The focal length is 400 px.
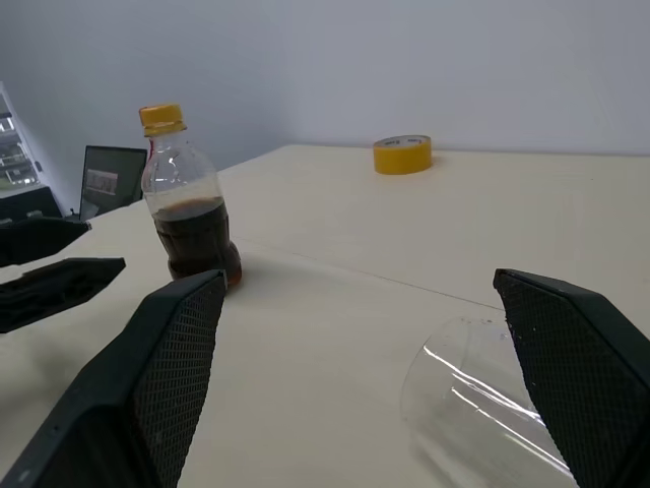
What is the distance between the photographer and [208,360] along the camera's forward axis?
0.284ft

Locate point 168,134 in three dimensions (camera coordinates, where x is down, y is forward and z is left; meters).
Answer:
(-0.084, 0.309, 0.117)

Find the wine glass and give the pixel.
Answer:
(488, 406)

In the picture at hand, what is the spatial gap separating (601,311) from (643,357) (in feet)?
0.036

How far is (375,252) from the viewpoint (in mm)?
385

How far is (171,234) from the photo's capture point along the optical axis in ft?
1.044

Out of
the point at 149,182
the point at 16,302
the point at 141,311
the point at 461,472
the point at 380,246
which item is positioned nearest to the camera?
the point at 141,311

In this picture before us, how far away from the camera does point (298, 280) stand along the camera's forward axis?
0.360 m

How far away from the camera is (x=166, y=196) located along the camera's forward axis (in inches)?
12.11

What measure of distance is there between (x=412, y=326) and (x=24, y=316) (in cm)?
24.1

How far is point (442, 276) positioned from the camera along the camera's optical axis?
0.325 meters

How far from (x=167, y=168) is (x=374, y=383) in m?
0.218

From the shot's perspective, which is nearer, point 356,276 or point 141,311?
point 141,311

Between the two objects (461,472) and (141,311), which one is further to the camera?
(461,472)

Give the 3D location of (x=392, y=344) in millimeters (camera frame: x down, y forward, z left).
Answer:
(65, 257, -47)

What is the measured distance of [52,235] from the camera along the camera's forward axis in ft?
0.883

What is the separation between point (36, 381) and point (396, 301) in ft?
0.862

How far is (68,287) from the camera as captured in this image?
0.818 ft
